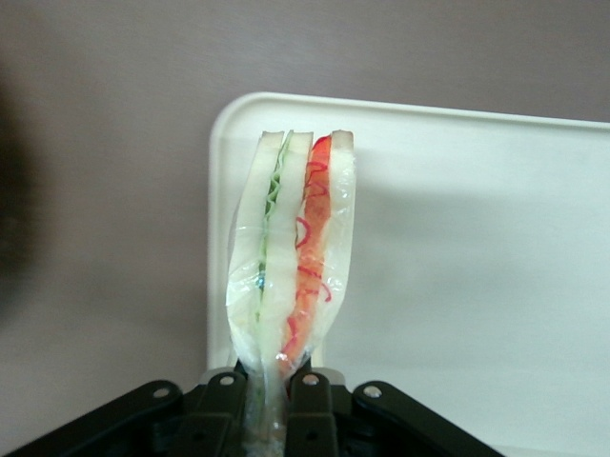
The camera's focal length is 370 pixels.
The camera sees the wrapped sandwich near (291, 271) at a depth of 13.2 cm.
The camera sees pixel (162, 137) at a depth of 24.3 cm.
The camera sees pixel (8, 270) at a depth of 27.4 cm.
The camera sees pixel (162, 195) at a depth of 25.4 cm.
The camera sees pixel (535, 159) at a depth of 23.3 cm.
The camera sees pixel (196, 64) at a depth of 23.0 cm.
